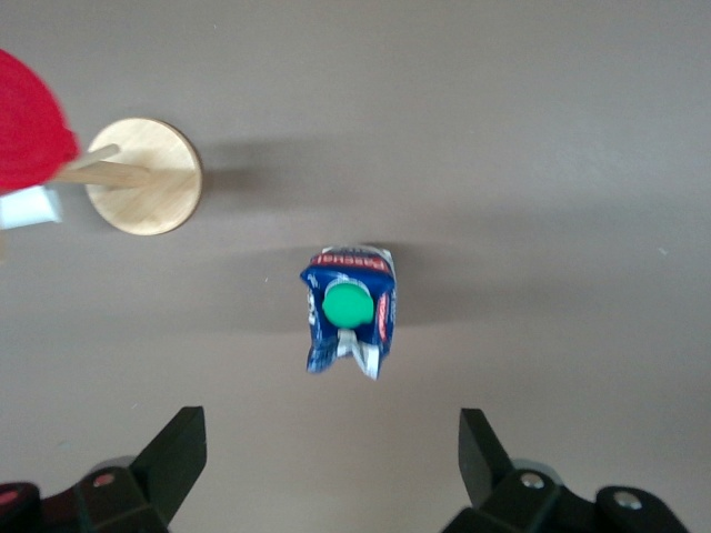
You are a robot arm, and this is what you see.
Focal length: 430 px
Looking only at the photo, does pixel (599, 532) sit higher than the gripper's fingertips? No.
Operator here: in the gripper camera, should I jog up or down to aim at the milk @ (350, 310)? Up.
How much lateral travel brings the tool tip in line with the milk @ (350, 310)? Right by 0.4 centimetres.
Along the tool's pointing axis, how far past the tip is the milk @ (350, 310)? 12.8 centimetres.
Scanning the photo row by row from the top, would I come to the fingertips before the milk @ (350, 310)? No.
